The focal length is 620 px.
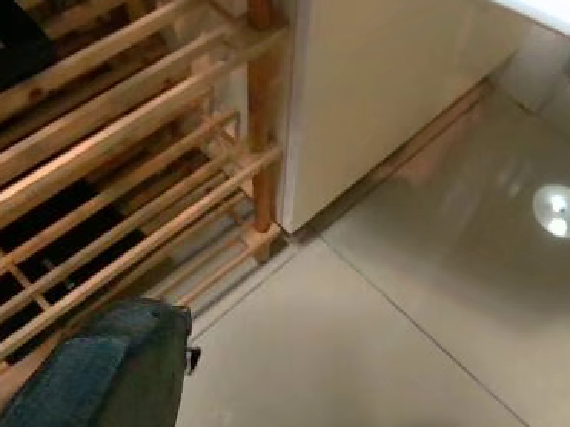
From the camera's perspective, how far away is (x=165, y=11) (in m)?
0.538

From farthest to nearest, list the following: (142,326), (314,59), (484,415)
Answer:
(484,415) → (314,59) → (142,326)

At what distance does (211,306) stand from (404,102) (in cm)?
38.9

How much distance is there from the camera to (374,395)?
84.1cm

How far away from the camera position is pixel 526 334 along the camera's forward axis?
2.892 ft

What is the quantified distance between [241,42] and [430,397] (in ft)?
1.794

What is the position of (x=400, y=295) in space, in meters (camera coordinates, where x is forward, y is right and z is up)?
(0.907, 0.171, -0.122)

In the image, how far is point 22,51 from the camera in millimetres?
477

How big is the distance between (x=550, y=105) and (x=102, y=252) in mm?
822

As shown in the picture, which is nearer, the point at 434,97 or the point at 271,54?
the point at 271,54

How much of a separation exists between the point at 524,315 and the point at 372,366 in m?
0.248

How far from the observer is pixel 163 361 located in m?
0.087

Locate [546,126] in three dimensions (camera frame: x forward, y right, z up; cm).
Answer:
(107.1, 46.1, 15.4)

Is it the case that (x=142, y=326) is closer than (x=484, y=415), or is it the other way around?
(x=142, y=326)

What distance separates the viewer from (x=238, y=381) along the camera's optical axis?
0.847 metres

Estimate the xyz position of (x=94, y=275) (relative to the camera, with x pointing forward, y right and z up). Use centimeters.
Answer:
(72.3, -21.2, -7.1)

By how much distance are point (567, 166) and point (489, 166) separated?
14.3 centimetres

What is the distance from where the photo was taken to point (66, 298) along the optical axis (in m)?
0.678

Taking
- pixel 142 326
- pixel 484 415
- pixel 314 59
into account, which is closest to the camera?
pixel 142 326

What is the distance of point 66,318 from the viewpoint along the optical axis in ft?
2.554

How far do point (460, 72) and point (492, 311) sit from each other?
1.145 feet

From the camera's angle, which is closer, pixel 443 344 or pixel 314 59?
pixel 314 59

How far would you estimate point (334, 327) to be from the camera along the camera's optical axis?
881 millimetres
